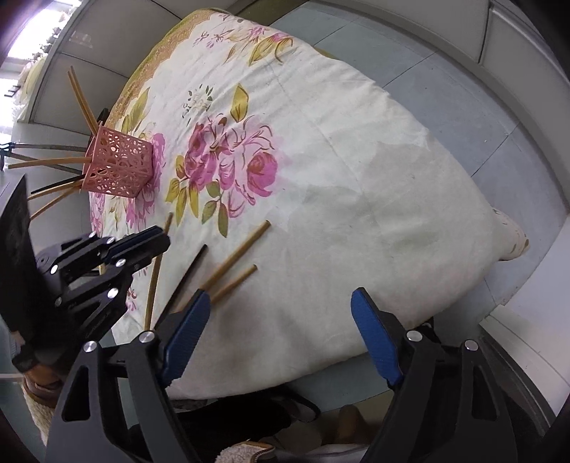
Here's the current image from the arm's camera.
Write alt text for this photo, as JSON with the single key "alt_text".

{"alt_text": "A black robot gripper above a floral cloth with thin sticks lying on it and a pink mesh holder nearby."}

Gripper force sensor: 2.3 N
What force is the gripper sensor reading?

2.3 N

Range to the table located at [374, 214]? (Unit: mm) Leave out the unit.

132

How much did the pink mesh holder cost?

The photo can't tell.

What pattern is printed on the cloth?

It has pink flowers with yellow and green leaves on a pale background.

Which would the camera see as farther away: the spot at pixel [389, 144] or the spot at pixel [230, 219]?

spot at pixel [230, 219]

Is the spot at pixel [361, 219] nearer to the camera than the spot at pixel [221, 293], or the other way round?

spot at pixel [361, 219]

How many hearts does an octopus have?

Three hearts.

